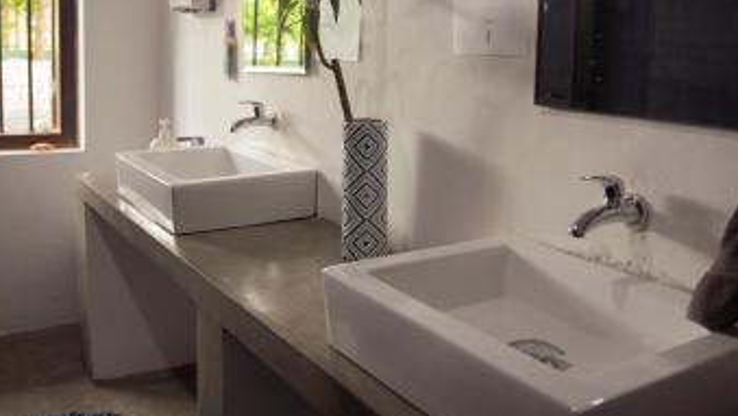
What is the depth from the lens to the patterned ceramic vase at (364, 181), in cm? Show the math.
Edges: (365, 117), (364, 258)
True size parallel to the image plane ≈ 29.8 cm
Size in pixels = √((365 − 364)² + (258 − 117)²) = 141 px
Focal length ≈ 790 px
Depth = focal length × true size ÷ size in pixels = 790 × 29.8 ÷ 141 = 167.0 cm
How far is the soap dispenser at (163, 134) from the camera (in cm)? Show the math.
Edges: (163, 118), (163, 150)
True size parallel to the image plane ≈ 11.2 cm
Size in pixels = 150 − 118 = 32 px
Depth = focal length × true size ÷ size in pixels = 790 × 11.2 ÷ 32 = 276.5 cm
